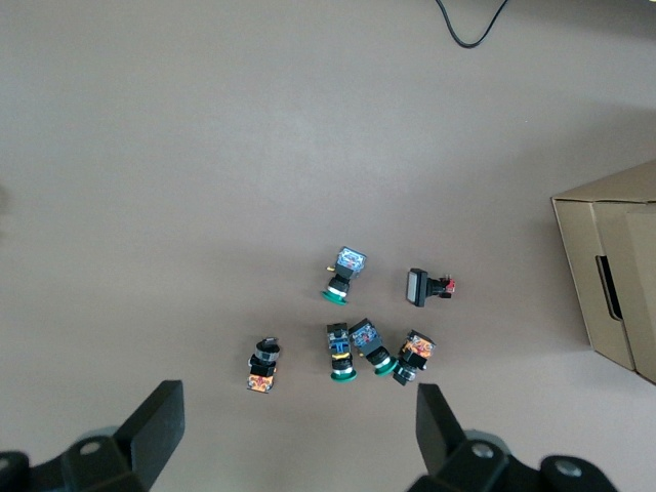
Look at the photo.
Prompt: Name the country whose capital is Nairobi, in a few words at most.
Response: Kenya

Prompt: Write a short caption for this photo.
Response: Small toys scattered on a floor

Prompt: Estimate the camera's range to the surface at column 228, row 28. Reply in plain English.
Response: That's 20.9 in.

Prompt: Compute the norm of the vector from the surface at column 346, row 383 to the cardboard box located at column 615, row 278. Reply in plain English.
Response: It's about 15.0 in.

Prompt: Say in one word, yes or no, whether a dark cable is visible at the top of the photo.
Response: Yes

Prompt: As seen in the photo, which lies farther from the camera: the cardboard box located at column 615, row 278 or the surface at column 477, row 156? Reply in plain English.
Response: I think the surface at column 477, row 156.

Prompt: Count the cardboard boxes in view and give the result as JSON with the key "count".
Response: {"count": 1}

